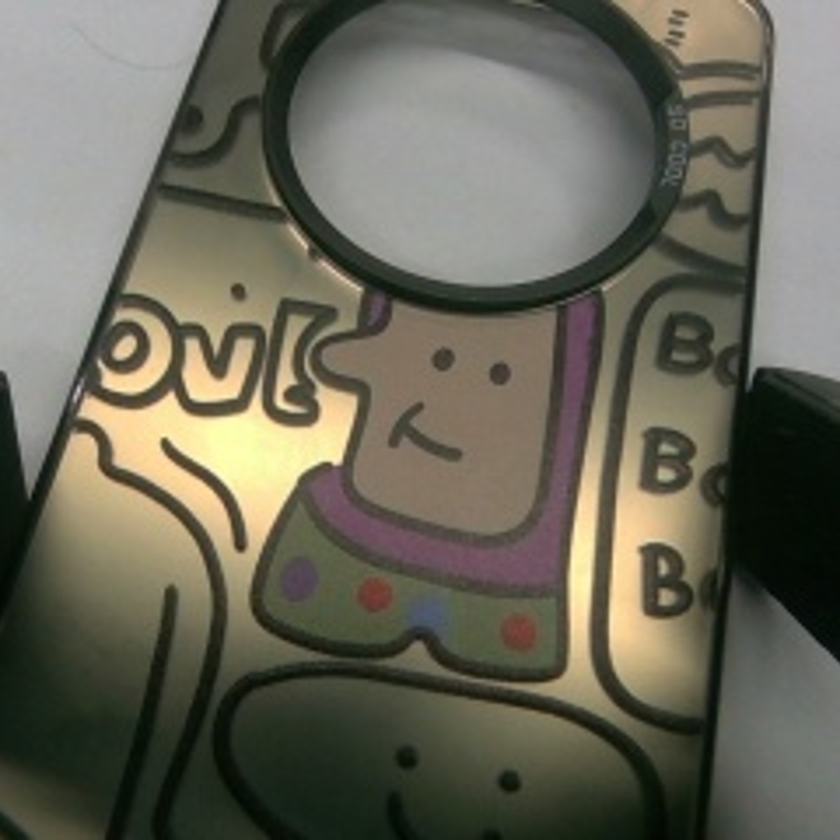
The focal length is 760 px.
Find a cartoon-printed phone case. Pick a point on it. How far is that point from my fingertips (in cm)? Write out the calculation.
Where the fingertips would meet: pixel (380, 463), depth ≈ 11.2 cm
Cartoon-printed phone case: pixel (362, 621), depth ≈ 8.3 cm
Forward = object depth − fingertip depth = 8.3 − 11.2 = -2.9 cm
Right of the fingertips ≈ -0.4 cm
Down from the fingertips ≈ 1.5 cm
Total distance = √(forward² + right² + down²) = √((-2.9)² + (-0.4)² + 1.5²) = 3.3 cm
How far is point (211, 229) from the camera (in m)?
0.098
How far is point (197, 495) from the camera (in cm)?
8.7
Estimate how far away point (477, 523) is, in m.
0.086
